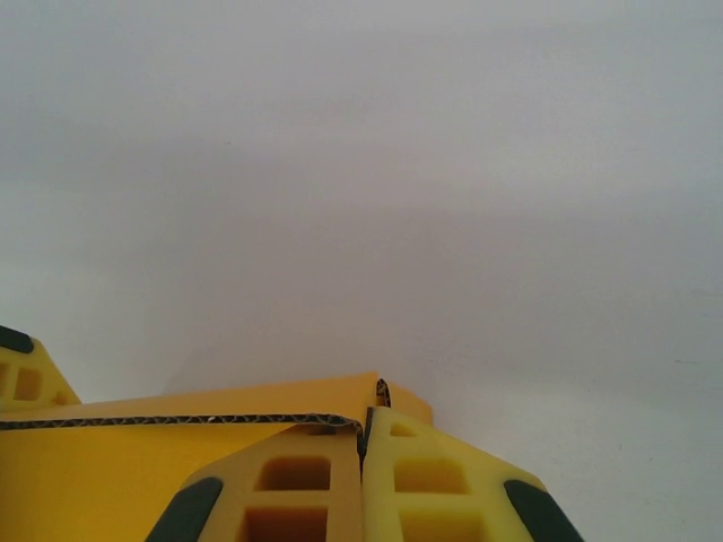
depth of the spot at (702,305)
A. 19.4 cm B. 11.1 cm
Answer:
A. 19.4 cm
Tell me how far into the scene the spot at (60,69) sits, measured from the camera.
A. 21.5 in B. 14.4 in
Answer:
B. 14.4 in
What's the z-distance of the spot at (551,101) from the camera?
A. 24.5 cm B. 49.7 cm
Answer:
A. 24.5 cm
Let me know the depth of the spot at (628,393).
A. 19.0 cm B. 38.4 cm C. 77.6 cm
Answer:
A. 19.0 cm
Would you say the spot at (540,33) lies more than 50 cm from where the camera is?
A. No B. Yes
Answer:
A. No
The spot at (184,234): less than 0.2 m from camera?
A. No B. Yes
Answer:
A. No
